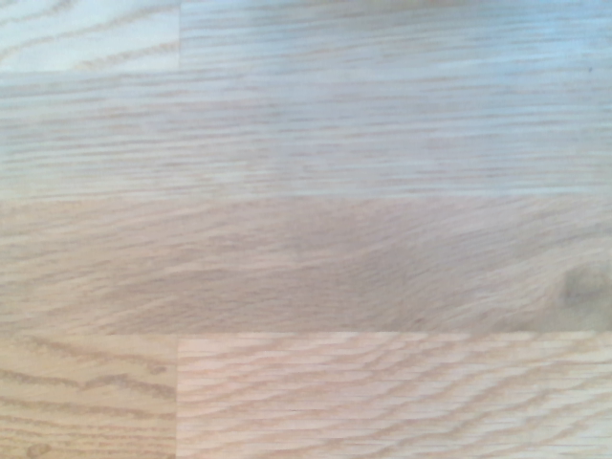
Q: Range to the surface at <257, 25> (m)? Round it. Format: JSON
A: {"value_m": 0.22}
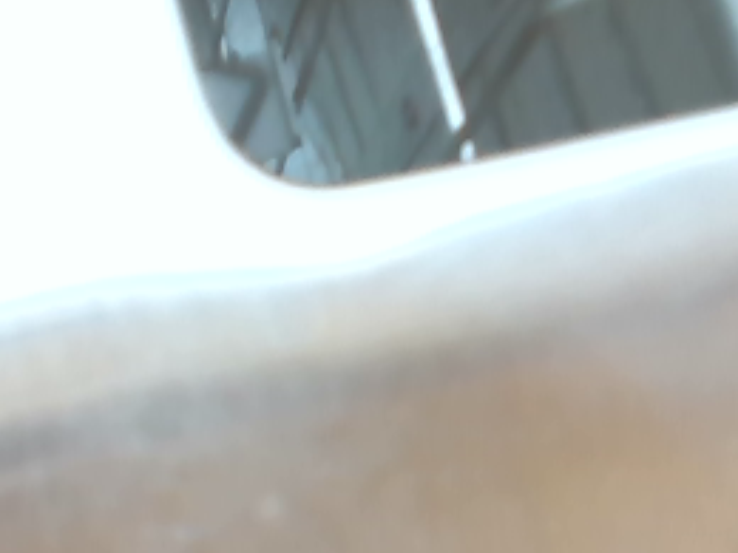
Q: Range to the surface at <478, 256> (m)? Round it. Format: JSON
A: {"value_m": 0.08}
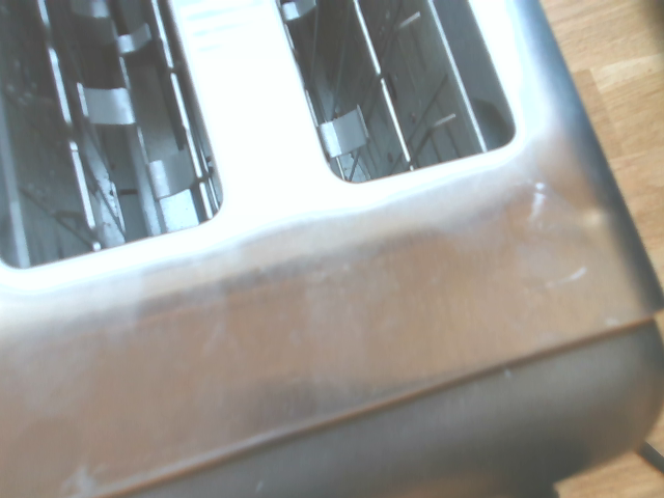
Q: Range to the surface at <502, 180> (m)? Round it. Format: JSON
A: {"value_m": 0.11}
